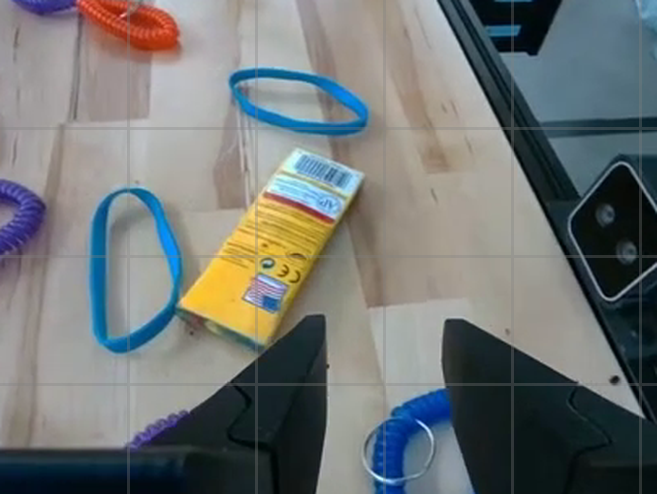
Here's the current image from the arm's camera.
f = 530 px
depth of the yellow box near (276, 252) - 20.7 cm
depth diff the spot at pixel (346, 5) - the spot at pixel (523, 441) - 26.9 cm
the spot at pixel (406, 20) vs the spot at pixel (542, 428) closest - The spot at pixel (542, 428)
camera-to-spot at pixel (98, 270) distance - 20.9 cm
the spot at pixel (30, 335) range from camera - 19.5 cm
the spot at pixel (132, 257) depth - 21.8 cm
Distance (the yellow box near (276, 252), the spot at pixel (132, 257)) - 6.2 cm
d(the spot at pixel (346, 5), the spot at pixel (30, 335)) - 26.7 cm
